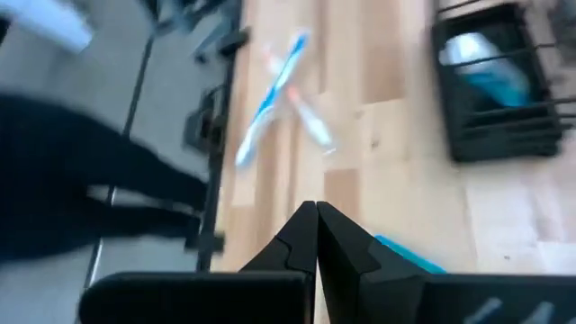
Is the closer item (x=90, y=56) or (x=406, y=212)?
(x=406, y=212)

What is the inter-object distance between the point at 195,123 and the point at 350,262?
1.089ft

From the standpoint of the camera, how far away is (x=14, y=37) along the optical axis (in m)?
2.09

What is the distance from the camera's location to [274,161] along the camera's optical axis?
35.7 cm

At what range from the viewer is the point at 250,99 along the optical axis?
0.41 metres

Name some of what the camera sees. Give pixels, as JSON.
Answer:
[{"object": "blue tube", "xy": [406, 252]}]

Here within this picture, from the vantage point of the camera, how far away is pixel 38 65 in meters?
2.18

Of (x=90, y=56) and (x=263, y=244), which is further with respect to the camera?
(x=90, y=56)

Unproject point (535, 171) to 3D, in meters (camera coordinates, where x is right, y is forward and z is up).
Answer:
(0.207, 0.242, -0.007)

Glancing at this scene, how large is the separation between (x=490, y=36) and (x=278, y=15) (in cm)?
27.7

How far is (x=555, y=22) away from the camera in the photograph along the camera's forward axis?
268 millimetres

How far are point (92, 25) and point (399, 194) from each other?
3233 mm

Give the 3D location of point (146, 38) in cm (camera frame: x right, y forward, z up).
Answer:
(-108.3, 221.2, 95.2)

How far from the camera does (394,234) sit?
0.27m

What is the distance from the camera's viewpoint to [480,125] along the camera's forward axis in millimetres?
266

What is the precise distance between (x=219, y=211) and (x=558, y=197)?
1.098ft

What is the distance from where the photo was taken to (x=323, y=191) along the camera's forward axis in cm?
31.9

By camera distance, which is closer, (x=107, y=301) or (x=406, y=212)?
(x=107, y=301)
